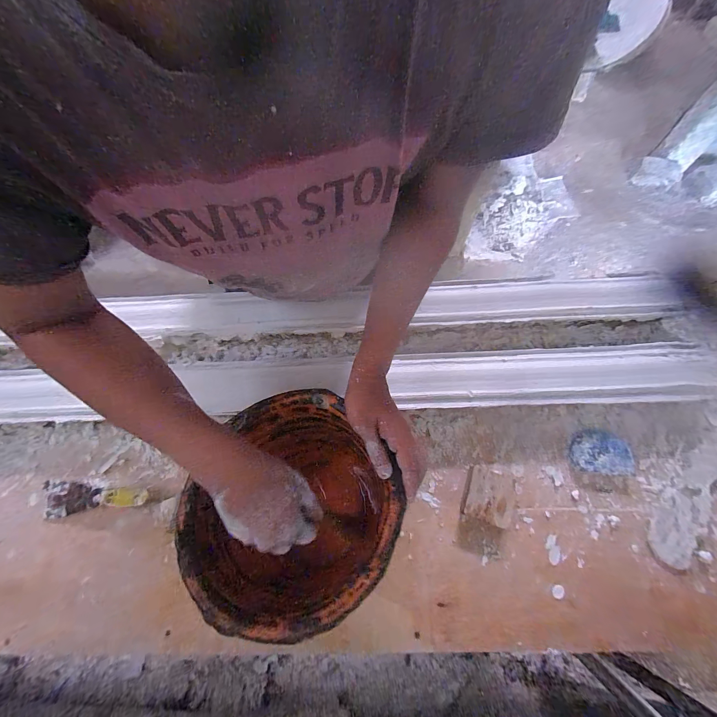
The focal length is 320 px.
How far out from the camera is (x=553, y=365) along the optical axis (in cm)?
52.9

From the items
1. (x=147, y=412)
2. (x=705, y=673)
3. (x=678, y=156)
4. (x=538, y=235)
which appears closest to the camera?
(x=147, y=412)

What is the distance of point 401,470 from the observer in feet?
1.167

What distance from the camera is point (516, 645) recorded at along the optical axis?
423mm

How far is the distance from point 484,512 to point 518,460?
4.37 inches

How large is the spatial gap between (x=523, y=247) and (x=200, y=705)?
2207 mm

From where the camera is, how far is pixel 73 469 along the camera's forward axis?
0.559m

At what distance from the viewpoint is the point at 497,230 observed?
1.706 m

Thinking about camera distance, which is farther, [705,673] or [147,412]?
[705,673]

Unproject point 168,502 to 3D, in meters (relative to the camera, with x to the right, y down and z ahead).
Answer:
(-0.314, 0.238, 0.523)

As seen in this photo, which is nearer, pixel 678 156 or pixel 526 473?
pixel 526 473

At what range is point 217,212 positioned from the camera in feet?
0.837

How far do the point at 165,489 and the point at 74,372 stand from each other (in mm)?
312

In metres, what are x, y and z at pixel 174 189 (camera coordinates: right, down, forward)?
(-0.131, -0.120, 0.224)

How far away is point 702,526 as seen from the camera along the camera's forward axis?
465 millimetres

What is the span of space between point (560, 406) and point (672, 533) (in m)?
0.223

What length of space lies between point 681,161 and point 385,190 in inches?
104.79

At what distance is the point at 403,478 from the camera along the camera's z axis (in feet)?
1.157

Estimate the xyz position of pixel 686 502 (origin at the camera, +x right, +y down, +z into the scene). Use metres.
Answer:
(0.493, 0.216, 0.476)

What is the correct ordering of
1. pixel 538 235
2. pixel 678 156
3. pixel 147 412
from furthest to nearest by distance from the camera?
1. pixel 678 156
2. pixel 538 235
3. pixel 147 412

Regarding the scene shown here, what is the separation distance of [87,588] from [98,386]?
1.320ft

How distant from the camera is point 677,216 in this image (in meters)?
1.671

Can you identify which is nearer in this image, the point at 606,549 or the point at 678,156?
the point at 606,549
